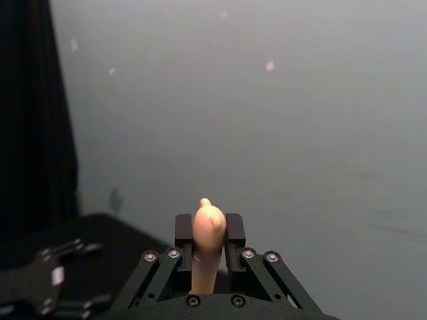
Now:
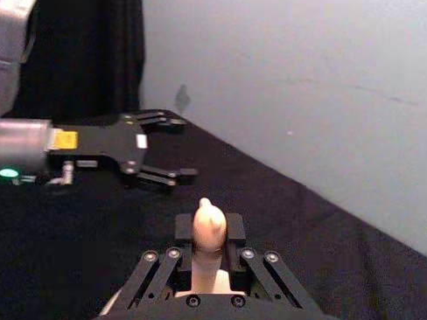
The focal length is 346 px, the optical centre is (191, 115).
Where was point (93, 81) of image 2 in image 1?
[27, 195]
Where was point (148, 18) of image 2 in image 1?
[76, 128]
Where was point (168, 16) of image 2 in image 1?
[93, 125]
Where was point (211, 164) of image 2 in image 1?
hidden
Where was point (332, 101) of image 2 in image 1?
[236, 196]
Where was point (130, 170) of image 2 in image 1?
[46, 311]
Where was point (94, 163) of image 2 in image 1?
[11, 308]
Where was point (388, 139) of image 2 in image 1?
[283, 225]
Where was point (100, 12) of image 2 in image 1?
[28, 128]
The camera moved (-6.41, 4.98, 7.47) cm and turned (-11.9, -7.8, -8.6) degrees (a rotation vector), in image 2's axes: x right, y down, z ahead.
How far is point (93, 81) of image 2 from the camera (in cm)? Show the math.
Match in image 1: (27, 195)
Lens distortion: small
Corrected for the turn = (27, 195) rotated by (11.9, 7.8, 8.6) degrees = (80, 100)
Shift in y = 100 − 81 = 19 px
Pixels from centre = 100 − 115 = -15 px
Depth = (focal length × move down − pixels from centre × move ahead) / shift = (346 × 4.98 − (-15) × 7.47) / 19 = (1723.08 − (-112.05)) / 19 = 1835.13 / 19 = 96.6 cm
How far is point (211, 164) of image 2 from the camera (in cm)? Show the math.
Match in image 1: hidden, so can't triangulate
Depth ≈ 61.7 cm
